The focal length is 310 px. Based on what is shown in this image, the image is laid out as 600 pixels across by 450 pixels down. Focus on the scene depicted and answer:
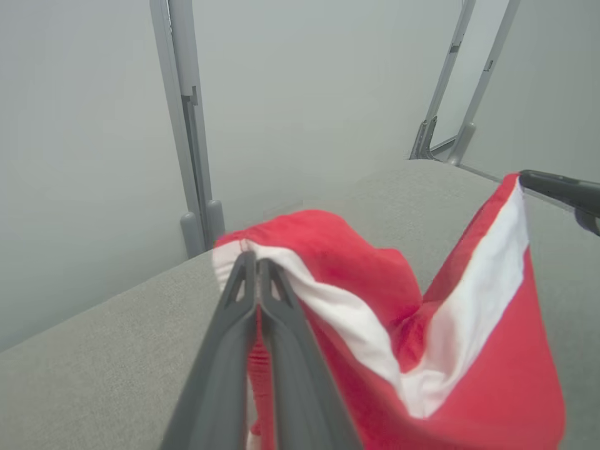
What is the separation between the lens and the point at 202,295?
0.344m

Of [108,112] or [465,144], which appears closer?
[108,112]

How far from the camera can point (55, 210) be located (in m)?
0.463

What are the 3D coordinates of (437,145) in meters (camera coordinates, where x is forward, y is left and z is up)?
(1.339, -0.562, 0.324)

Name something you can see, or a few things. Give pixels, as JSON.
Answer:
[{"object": "garment", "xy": [463, 388]}]

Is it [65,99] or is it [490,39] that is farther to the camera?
[490,39]

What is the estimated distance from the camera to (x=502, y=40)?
1045mm

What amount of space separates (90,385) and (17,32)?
0.434 m

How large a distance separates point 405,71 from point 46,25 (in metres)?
0.930

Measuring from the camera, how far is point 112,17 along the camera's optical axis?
16.13 inches

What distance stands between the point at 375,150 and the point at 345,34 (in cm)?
43.4

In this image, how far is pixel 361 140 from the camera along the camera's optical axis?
3.351 feet

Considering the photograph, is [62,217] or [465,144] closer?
[62,217]

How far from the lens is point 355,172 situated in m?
1.096

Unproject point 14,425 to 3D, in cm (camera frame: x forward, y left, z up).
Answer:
(21.6, 24.1, -17.0)

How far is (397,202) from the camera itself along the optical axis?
54.2 cm

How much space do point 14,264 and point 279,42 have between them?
64.4 centimetres

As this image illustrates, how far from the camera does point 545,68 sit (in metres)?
0.987
